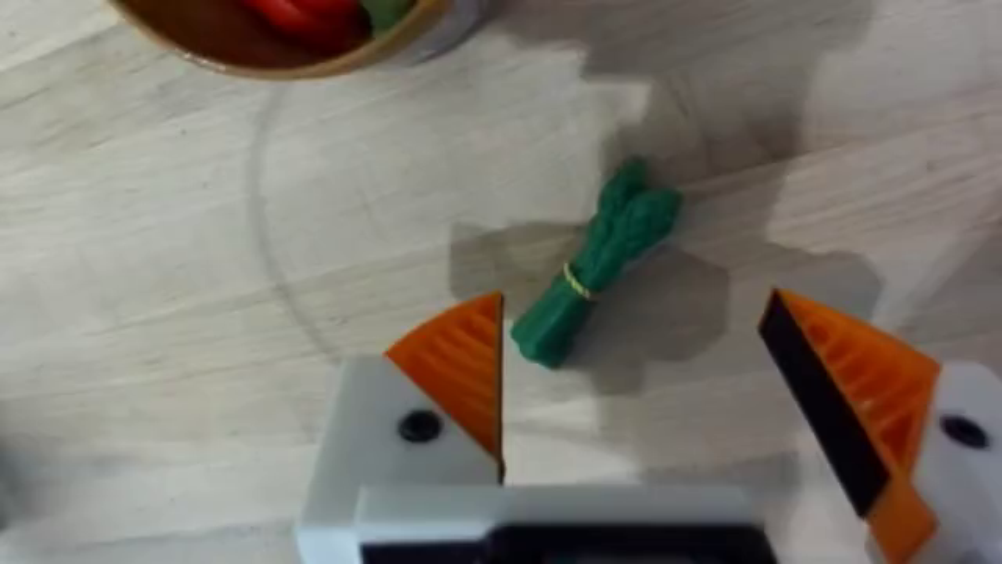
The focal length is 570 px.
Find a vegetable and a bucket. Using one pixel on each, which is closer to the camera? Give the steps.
Vegetable: pixel (597, 262), depth ≈ 23.7 cm
Bucket: pixel (298, 32), depth ≈ 20.8 cm
Depths: 20.8 < 23.7
Answer: bucket
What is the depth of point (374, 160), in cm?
26.6
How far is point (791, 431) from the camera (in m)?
0.269
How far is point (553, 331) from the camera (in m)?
0.248
